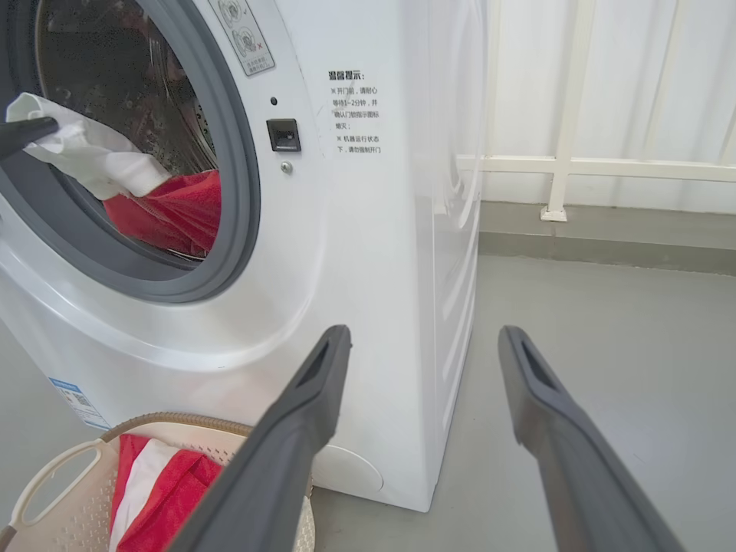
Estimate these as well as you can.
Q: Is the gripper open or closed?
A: The gripper is open, with its two grey fingers apart.
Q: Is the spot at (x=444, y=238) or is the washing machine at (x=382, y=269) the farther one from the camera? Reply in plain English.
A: The spot at (x=444, y=238) is further.
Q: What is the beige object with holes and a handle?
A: It is a laundry basket.
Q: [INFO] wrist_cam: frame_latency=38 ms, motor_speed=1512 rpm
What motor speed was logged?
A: The logged motor speed was 1512 rpm.
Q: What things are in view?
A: A white washing machine, red and white cloth, a laundry basket, a white railing, a grey floor and gripper fingers are in view.
